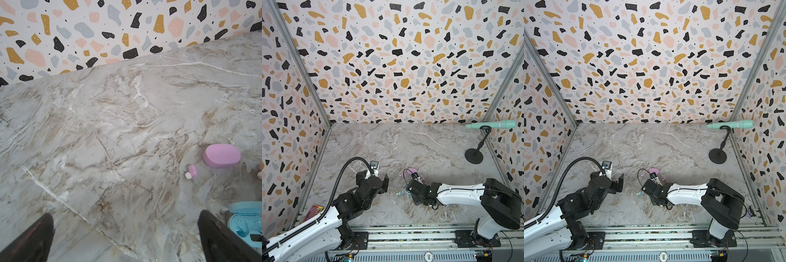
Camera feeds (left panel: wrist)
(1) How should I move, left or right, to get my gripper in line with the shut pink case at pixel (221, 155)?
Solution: The shut pink case at pixel (221, 155)? right.
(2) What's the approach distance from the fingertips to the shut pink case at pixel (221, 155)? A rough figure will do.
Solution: Around 0.16 m forward.
